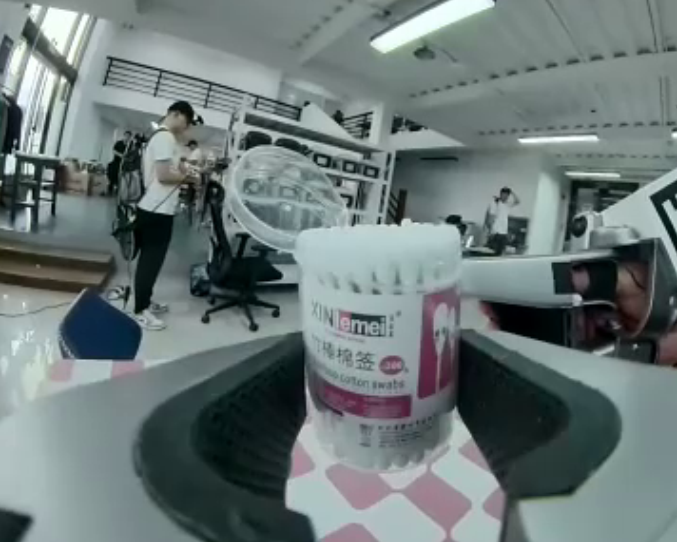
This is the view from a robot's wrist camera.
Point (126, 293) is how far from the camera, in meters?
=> I'd say 2.397 m.
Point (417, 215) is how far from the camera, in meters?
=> I'd say 6.432 m.
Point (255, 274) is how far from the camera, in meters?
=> I'd say 2.387 m.
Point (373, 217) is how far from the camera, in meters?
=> I'd say 4.083 m.
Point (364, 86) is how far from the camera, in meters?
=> I'd say 3.461 m.
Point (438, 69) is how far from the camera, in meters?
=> I'd say 2.735 m.
